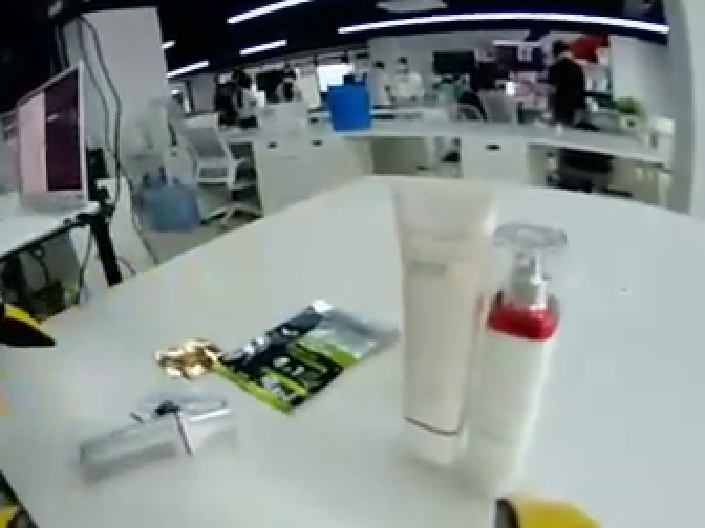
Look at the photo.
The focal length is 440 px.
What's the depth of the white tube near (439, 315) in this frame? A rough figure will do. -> 24 centimetres
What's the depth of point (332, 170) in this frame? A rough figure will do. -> 287 centimetres
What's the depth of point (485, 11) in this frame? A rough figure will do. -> 511 centimetres
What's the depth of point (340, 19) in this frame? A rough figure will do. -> 538 centimetres
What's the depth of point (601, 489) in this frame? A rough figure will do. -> 24 centimetres
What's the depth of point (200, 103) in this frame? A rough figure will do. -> 514 centimetres
